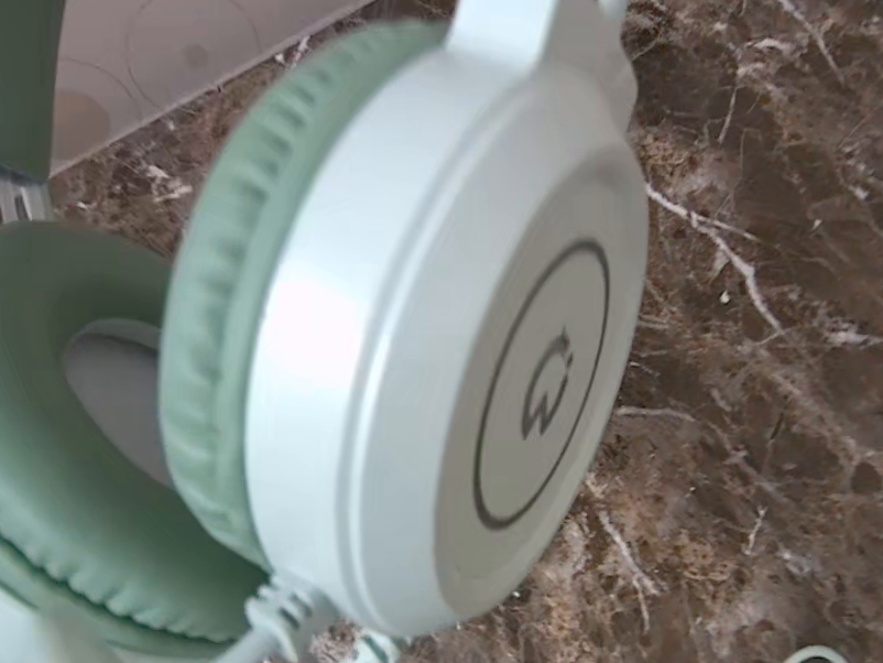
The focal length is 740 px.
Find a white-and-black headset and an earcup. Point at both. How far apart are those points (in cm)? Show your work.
White-and-black headset: at (389, 324), depth ≈ 9.6 cm
Earcup: at (286, 136), depth ≈ 10.4 cm
Gap across the image ≈ 3.0 cm
Depth gap = 10.4 - 9.6 = 0.8 cm
Straight-line distance = √(gap across the image² + depth gap²) = √(3.0² + 0.8²) = 3.1 cm
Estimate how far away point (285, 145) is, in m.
0.10
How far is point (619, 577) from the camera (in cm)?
36.9
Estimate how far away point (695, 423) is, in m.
0.40
